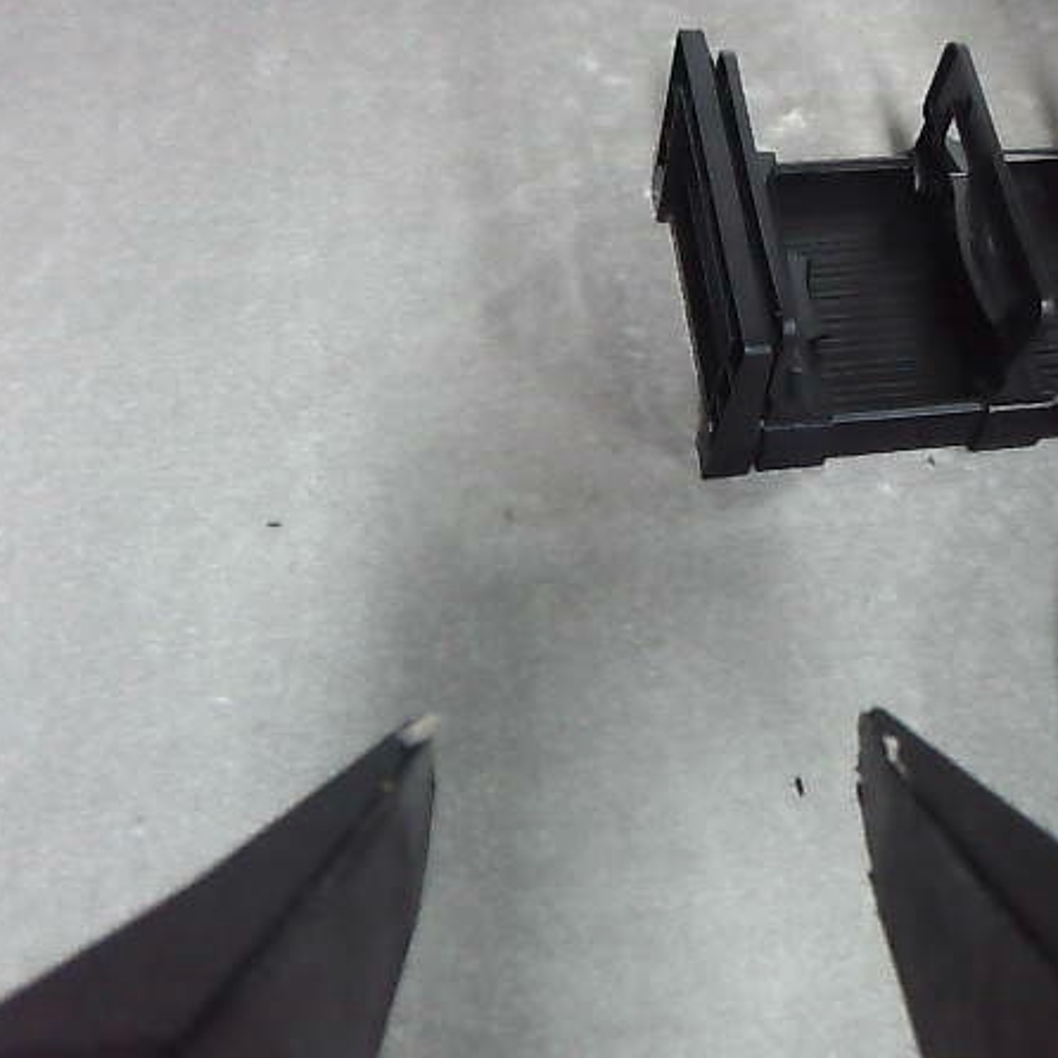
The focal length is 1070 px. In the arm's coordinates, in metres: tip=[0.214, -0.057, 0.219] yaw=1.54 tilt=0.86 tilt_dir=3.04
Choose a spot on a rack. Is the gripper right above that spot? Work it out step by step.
Rack: at (942, 323)
Going straight down, the gripper lands at: (596, 946)
Gap right in the picture ~ 0.119 m
Gap up in the picture ~ 0.203 m
Picture right, in the arm's axes = (cos(yaw), sin(yaw)) = (cos(1.54), sin(1.54)) = (0.031, 1.000)
Picture up, in the arm's axes = (-sin(yaw), cos(yaw)) = (-1.000, 0.031)
Move = gap right * picture right + gap up * picture up = 0.119 * (0.031, 1.000) + 0.203 * (-1.000, 0.031) = (-0.199, 0.125) m
Target = tip + move = (0.214, -0.057) + (-0.199, 0.125) = (0.015, 0.068) m
Length of the move = sqrt((-0.199)**2 + 0.125**2) = 0.235 m
Lined up (within 0.02 m)? 0.235 >= 0.02, so no
